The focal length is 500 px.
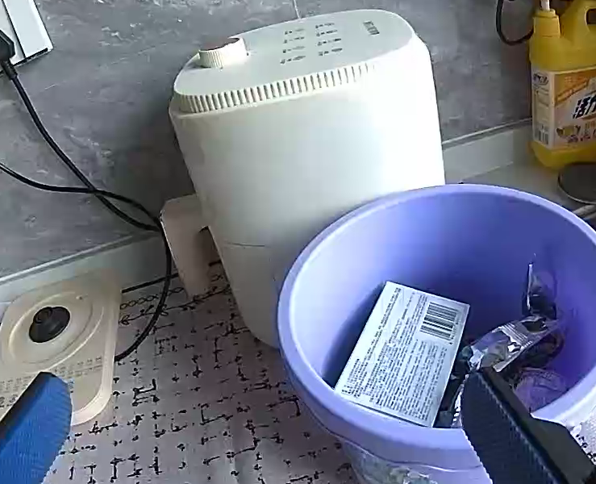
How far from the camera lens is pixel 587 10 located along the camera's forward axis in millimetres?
476

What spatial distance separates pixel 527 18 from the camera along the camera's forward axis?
514 millimetres

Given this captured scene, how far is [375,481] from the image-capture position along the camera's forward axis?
27.3cm

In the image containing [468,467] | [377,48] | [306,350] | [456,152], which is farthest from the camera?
[456,152]

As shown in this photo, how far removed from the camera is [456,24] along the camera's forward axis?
0.524 m

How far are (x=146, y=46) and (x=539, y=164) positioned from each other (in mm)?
508

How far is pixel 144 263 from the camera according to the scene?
0.593 m

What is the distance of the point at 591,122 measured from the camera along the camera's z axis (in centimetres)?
53.9

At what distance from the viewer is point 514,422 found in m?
0.087

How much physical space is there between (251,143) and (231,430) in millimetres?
242

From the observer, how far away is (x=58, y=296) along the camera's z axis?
563 mm

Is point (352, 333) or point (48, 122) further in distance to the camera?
point (48, 122)

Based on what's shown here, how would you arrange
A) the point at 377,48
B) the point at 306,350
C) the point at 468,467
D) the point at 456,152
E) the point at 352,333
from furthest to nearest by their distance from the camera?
the point at 456,152 → the point at 352,333 → the point at 377,48 → the point at 306,350 → the point at 468,467

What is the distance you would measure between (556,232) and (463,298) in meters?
0.095

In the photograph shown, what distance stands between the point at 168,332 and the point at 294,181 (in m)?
0.268

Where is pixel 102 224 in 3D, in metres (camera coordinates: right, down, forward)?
(-0.239, -0.021, 0.575)

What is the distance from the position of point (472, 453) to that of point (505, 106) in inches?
20.86

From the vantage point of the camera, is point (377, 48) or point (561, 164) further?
point (561, 164)

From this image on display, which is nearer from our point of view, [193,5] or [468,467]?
[468,467]

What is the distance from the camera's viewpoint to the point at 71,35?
1.463 ft

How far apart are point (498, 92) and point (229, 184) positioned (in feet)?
1.367

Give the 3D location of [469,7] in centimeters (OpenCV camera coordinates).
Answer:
(20.8, -27.5, 51.6)

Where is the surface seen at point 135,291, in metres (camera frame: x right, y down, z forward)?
(-0.200, 0.062, 0.589)
